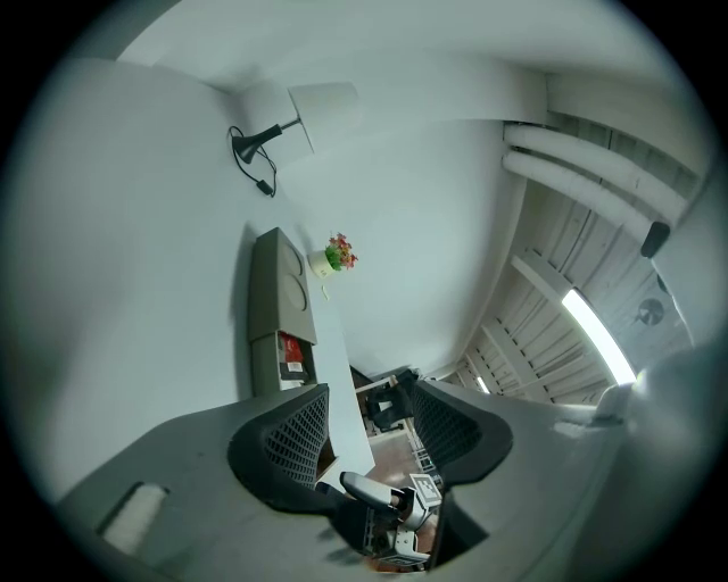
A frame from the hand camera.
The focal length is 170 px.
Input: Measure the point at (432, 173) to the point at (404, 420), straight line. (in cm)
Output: 248.6
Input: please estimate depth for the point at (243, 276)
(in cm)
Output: 26.8
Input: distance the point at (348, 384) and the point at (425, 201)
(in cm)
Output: 123.0
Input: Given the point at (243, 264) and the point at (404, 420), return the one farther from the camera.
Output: point at (404, 420)
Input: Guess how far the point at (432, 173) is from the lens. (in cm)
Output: 97.6
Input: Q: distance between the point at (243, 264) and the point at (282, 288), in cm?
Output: 10.3
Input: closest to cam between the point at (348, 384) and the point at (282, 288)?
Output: point at (282, 288)
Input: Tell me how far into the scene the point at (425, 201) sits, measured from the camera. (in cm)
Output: 111.8
